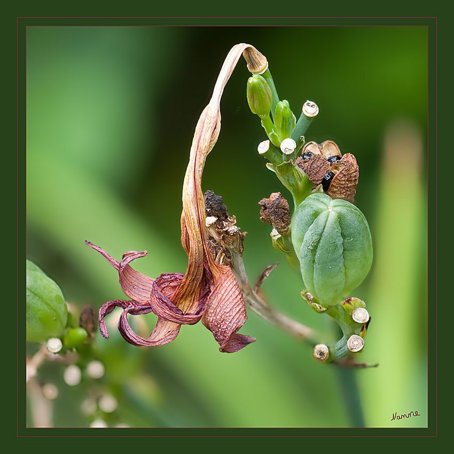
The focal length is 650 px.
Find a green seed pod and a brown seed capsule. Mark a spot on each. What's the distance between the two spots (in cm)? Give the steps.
Green seed pod: at (331, 247), depth ≈ 15.6 cm
Brown seed capsule: at (344, 178), depth ≈ 17.0 cm
Offset across the image ≈ 1.9 cm
Depth offset = 17.0 − 15.6 = 1.4 cm
Distance = √(offset across the image² + depth offset²) = √(1.9² + 1.4²) = 2.4 cm
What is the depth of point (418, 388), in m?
0.208
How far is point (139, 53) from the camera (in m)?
0.228
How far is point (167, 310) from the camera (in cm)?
16.5
